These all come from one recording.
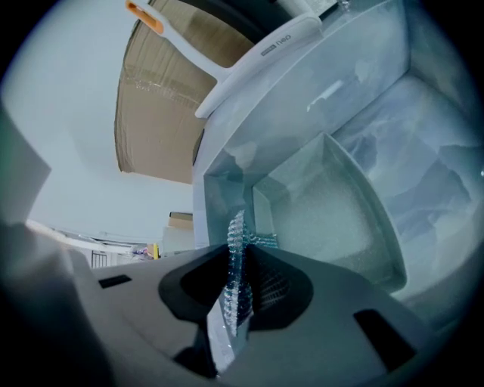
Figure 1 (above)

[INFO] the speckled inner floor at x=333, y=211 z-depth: 5.0 inches
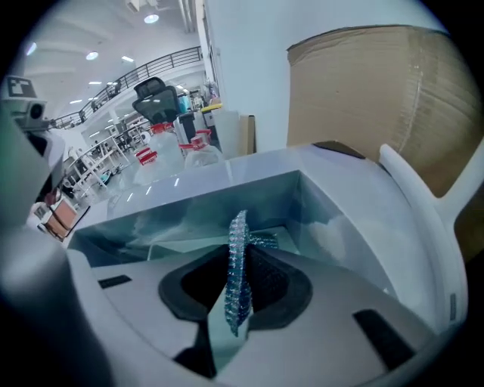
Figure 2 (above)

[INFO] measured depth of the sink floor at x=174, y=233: 4.7 inches
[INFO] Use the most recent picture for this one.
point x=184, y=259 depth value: 2.6 inches
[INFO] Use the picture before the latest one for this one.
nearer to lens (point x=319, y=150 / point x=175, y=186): Point x=319, y=150
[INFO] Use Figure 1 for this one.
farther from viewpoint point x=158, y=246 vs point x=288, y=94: Point x=158, y=246
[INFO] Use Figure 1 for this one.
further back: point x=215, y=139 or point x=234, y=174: Point x=234, y=174
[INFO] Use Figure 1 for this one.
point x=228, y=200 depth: 6.8 inches
